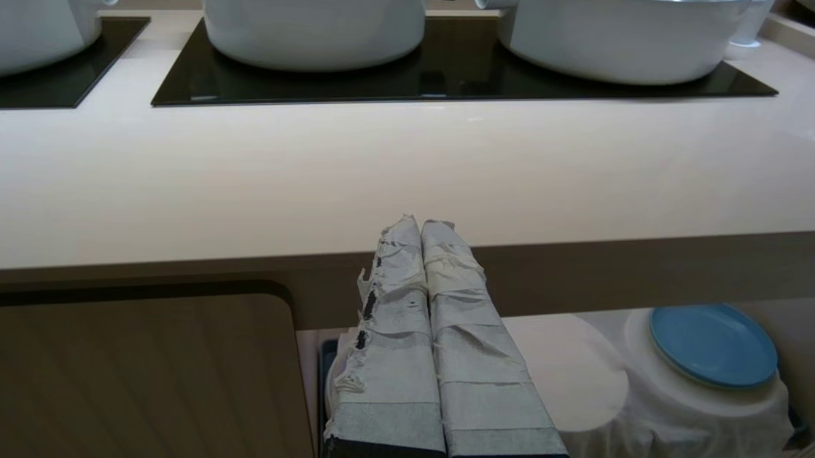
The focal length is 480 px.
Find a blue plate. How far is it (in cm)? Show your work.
Pixel: (711, 341)
Endpoints: (660, 350), (772, 344)
Size in the image = √((772 - 660)² + (350 - 344)²) = 112 px
Actual size ≈ 19.1 cm
Depth = focal length · actual size / size in the image = 480 · 19.1 / 112 = 81.9 cm
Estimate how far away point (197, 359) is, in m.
0.428
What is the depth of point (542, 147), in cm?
51.0
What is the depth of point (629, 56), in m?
0.595
